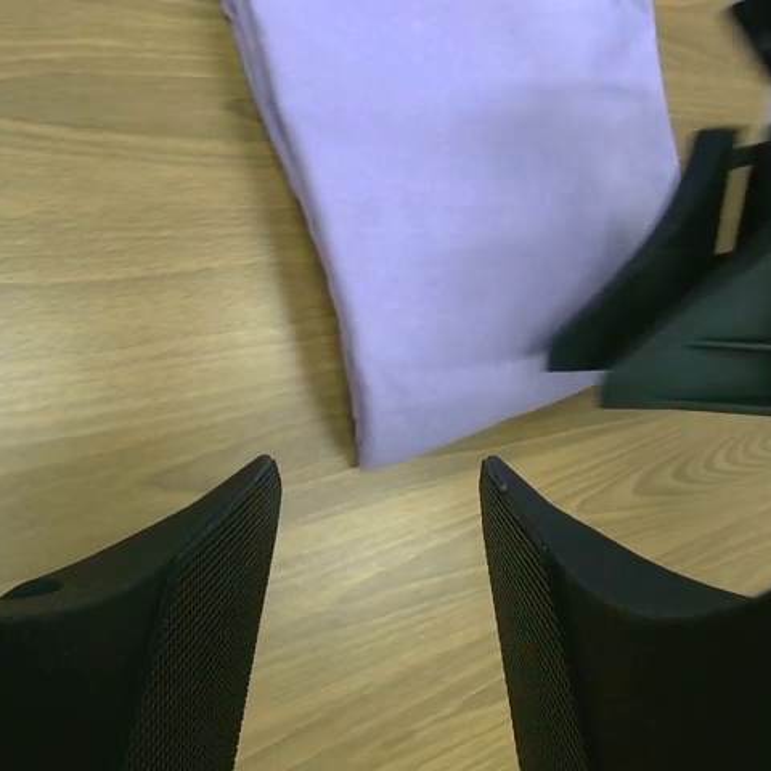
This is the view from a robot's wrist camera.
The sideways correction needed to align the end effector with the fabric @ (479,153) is 4.2 cm to the right.
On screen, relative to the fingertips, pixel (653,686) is lower.
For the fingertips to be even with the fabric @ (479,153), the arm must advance 18.7 cm.
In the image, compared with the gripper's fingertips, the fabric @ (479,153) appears higher.
